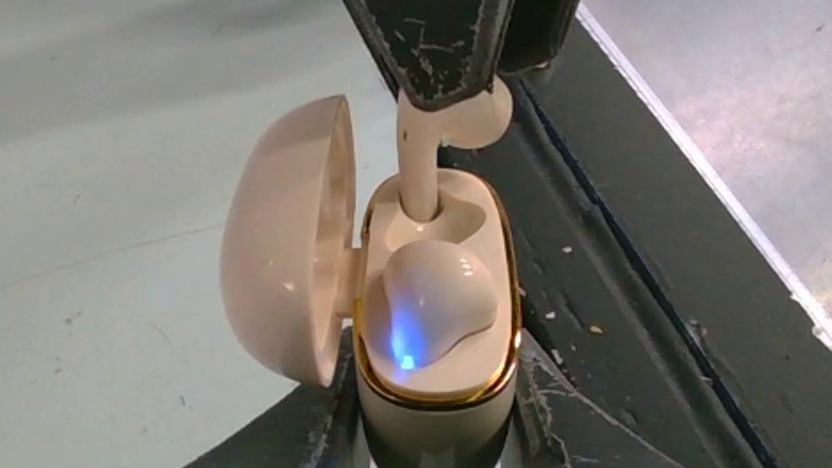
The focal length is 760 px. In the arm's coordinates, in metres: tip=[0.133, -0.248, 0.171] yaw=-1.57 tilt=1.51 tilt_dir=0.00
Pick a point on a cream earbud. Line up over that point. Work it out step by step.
Cream earbud: at (438, 282)
Going straight down, the gripper lands at: (443, 350)
Offset right in the picture ~ -0.001 m
Offset up in the picture ~ -0.018 m, after correcting for the viewing angle (in raw pixels, the point is above the landing spot)
Picture right, in the arm's axes = (cos(yaw), sin(yaw)) = (cos(-1.57), sin(-1.57)) = (0.001, -1.000)
Picture up, in the arm's axes = (-sin(yaw), cos(yaw)) = (1.000, 0.001)
Move = offset right * picture right + offset up * picture up = -0.001 * (0.001, -1.000) + (-0.018) * (1.000, 0.001) = (-0.018, 0.001) m
Goal = tip + move = (0.133, -0.248) + (-0.018, 0.001) = (0.115, -0.247) m
Distance to move = sqrt((-0.018)**2 + 0.001**2) = 0.018 m
Lined up before moving (within 0.02 m)? 0.018 < 0.02, so yes
